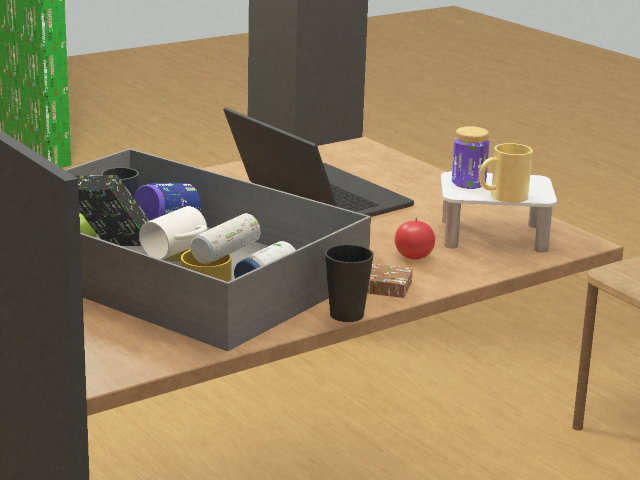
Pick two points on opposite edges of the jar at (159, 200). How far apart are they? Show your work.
Physical size: about 11.9 cm
Opposite edges: (138, 204), (197, 193)
Size in pixels = sqrt((197 - 138)^2 + (204 - 193)^2) = 60 px
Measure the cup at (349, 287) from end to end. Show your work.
Physical size: about 13.2 cm
Opposite edges: (349, 245), (349, 321)
Size in pixels = 321 - 245 = 76 px
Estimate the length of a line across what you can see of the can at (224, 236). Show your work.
Physical size: about 5.0 cm
Opposite edges: (219, 225), (231, 251)
Size in pixels = sqrt((231 - 219)^2 + (251 - 225)^2) = 29 px
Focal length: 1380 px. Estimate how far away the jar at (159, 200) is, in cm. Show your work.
Distance from the camera = focal length * physical size / size in pixels = 1380 * 11.9 / 60 = 273.7 cm
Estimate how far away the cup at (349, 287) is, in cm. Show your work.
Distance from the camera = focal length * physical size / size in pixels = 1380 * 13.2 / 76 = 239.7 cm
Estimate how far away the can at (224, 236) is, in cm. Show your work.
Distance from the camera = focal length * physical size / size in pixels = 1380 * 5.0 / 29 = 237.9 cm
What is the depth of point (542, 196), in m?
2.676
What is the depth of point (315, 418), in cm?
376.7
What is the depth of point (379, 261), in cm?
261.4
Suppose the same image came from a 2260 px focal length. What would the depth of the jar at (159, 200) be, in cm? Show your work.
Distance from the camera = focal length * physical size / size in pixels = 2260 * 11.9 / 60 = 448.2 cm
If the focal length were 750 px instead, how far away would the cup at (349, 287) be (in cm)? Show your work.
Distance from the camera = focal length * physical size / size in pixels = 750 * 13.2 / 76 = 130.3 cm
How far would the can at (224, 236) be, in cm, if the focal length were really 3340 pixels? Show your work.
Distance from the camera = focal length * physical size / size in pixels = 3340 * 5.0 / 29 = 575.9 cm
